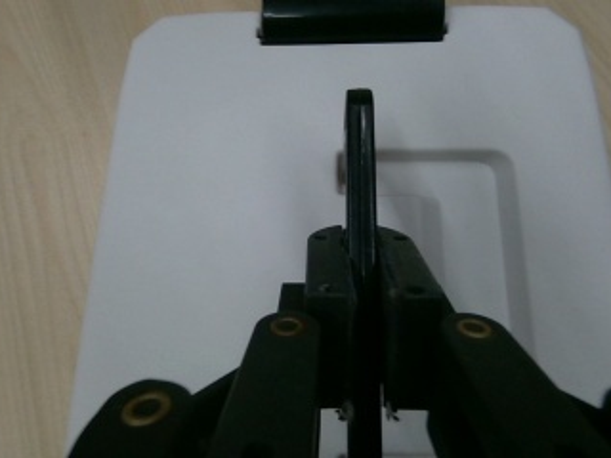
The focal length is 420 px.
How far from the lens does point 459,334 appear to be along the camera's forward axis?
0.069 metres

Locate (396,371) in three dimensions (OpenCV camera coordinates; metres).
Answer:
(0.017, 0.026, 0.076)

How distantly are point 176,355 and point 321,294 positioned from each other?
7.5 cm

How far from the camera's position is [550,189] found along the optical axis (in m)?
0.134

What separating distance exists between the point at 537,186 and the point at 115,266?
143 millimetres

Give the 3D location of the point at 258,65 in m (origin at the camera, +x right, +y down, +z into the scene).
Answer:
(-0.017, -0.061, 0.155)

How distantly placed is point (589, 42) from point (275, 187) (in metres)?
0.158

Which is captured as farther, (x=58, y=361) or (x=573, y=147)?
(x=58, y=361)

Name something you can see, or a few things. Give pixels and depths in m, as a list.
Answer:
- black handle (354, 20): 0.148 m

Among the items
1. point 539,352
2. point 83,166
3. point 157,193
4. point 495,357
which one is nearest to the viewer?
point 495,357

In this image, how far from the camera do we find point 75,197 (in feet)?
0.582

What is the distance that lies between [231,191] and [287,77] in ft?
0.157

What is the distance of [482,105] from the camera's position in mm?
144

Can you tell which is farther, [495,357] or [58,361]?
[58,361]

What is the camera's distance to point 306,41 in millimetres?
156

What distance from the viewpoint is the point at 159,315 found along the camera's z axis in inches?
5.29

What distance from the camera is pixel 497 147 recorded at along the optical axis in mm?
140

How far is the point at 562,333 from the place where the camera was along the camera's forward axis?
0.125m
